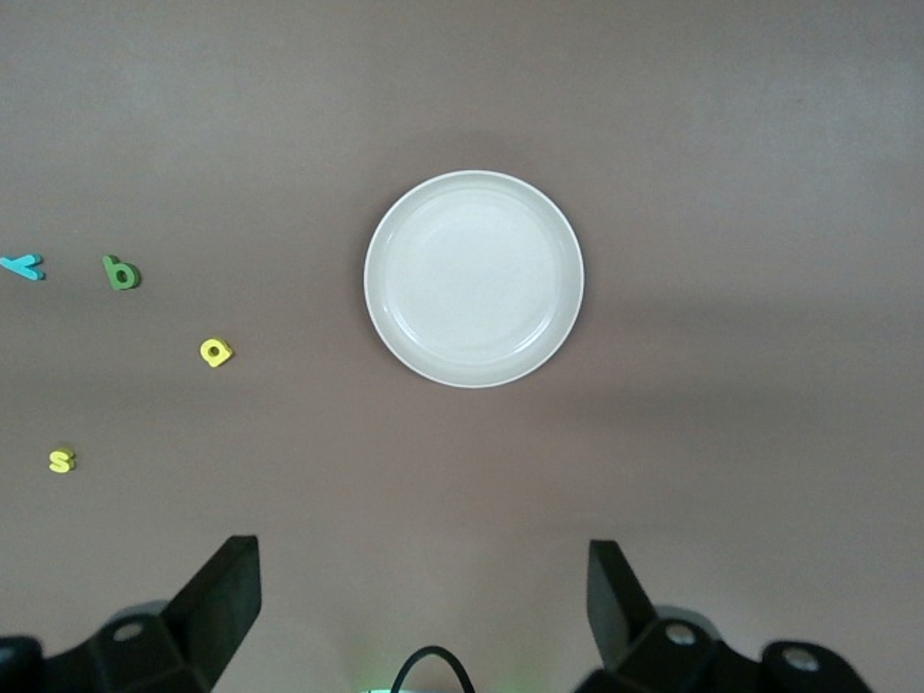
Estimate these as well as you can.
Q1. How far does the TCP still need to travel forward to reach the level of the plate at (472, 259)? Use a full sentence.
A1. For the fingertips to be even with the plate, the arm must advance 367 millimetres.

Q2. If I want the jaws centered on the plate vertically in the wrist view, how far up or down do I go? Use a full sentence.
A2. In the gripper's frame, the plate sits relative to its pointing line, up or down, at 101 millimetres up.

Q3. Compared with the jaws, is the plate on the left or the right? Use a full sentence.
A3. To bring the tool in line with the plate, nudge it right.

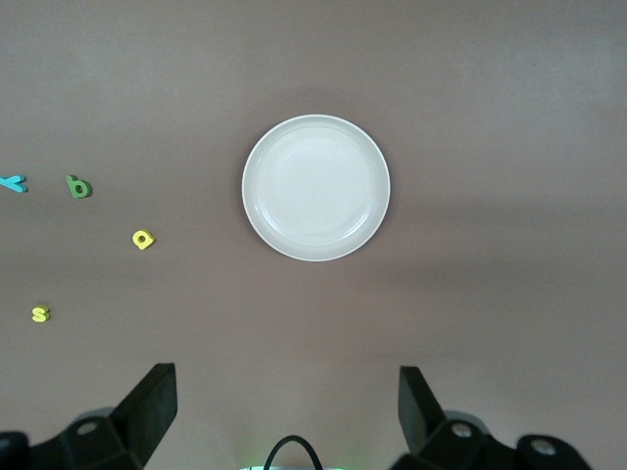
Q4. How far does the TCP still need to travel forward to reach the level of the plate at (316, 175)? Use a full sentence.
A4. For the fingertips to be even with the plate, the arm must advance 371 millimetres.

Q5. If I want the jaws centered on the plate vertically in the wrist view, how far up or down do I go? Use a full sentence.
A5. In the gripper's frame, the plate sits relative to its pointing line, up or down, at 101 millimetres up.

Q6. Compared with the jaws, is the plate on the left or the right? Use a full sentence.
A6. To bring the tool in line with the plate, nudge it right.

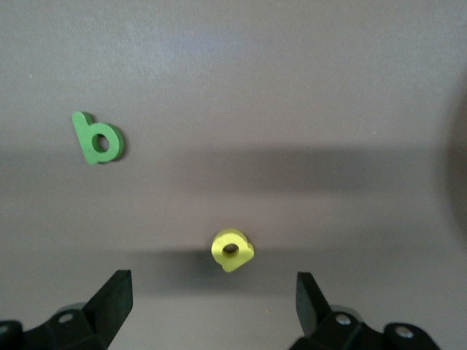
Q7. How far does the TCP still need to travel forward to reach the level of the teal letter? Use a full sentence.
A7. For the fingertips to be even with the teal letter, the arm must advance 16 millimetres.

Q8. If I want the jaws centered on the teal letter vertically in the wrist view, how far up or down do I go? Use a full sentence.
A8. In the gripper's frame, the teal letter sits relative to its pointing line, up or down, at 85 millimetres up.

Q9. Compared with the jaws, is the teal letter on the left or the right? Use a full sentence.
A9. To bring the tool in line with the teal letter, nudge it left.

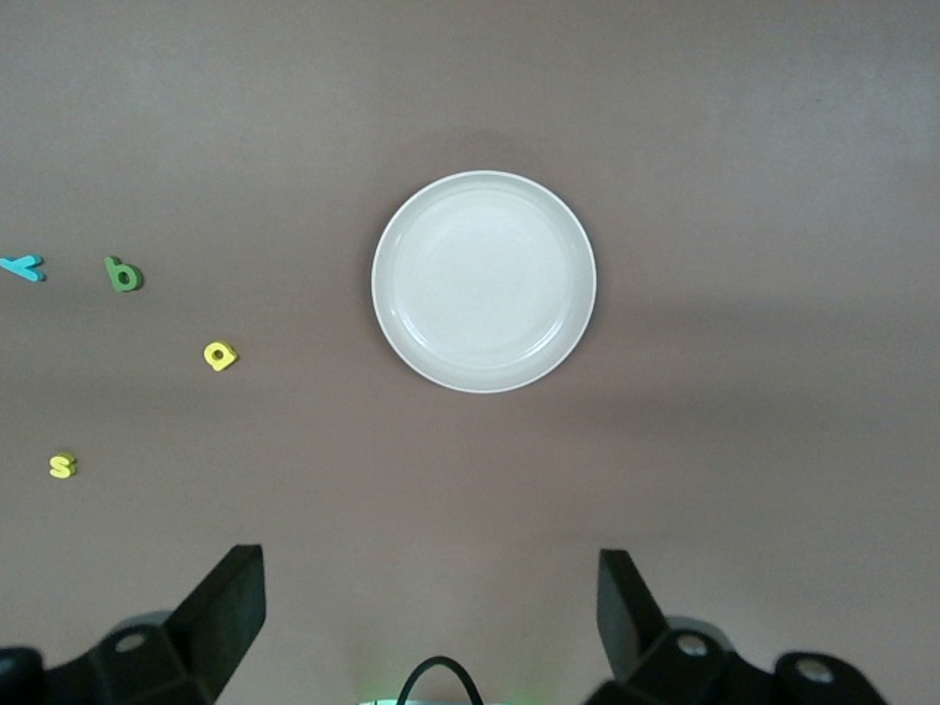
Q10. How far does the TCP still need to travel forward to reach the level of the plate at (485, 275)? Use a full sentence.
A10. For the fingertips to be even with the plate, the arm must advance 367 millimetres.

Q11. If I want the jaws centered on the plate vertically in the wrist view, how far up or down do I go? Use a full sentence.
A11. In the gripper's frame, the plate sits relative to its pointing line, up or down, at 90 millimetres up.

Q12. Compared with the jaws, is the plate on the left or the right? Use a full sentence.
A12. To bring the tool in line with the plate, nudge it right.

